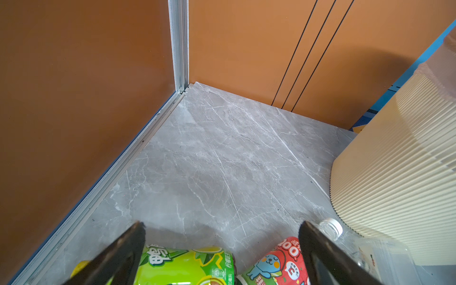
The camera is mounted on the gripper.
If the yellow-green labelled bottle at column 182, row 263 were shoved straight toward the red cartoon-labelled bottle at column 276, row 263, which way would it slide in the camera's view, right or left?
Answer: right
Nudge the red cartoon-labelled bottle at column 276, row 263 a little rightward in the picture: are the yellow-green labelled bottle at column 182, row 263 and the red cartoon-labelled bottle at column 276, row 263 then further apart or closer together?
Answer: further apart
